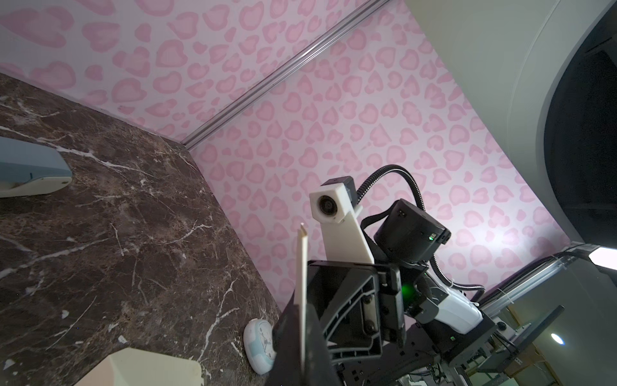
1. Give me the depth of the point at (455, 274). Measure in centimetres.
Looks like 75.9 cm.
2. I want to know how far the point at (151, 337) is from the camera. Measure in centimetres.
It's 30.3 cm away.
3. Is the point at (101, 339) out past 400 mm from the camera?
No.
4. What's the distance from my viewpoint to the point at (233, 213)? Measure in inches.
The point at (233, 213) sits about 31.9 in away.
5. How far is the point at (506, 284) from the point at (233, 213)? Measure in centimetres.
Around 98.4 cm.
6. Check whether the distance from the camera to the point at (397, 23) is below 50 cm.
No.
